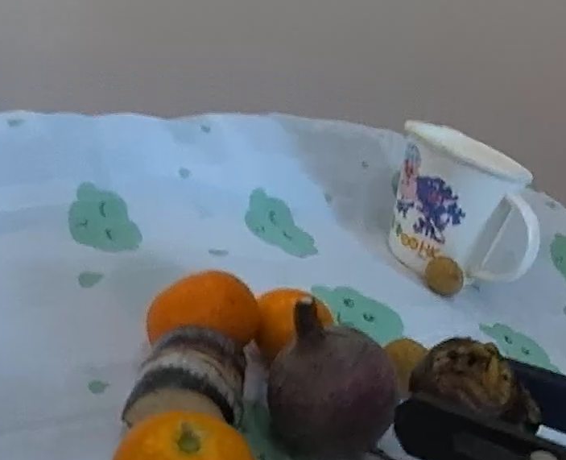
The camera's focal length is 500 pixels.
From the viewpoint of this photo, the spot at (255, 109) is 128.6cm away.
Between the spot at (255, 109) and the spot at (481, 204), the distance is 103.4cm.
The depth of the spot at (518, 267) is 30.9cm.
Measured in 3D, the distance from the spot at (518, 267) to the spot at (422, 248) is 7.0cm.
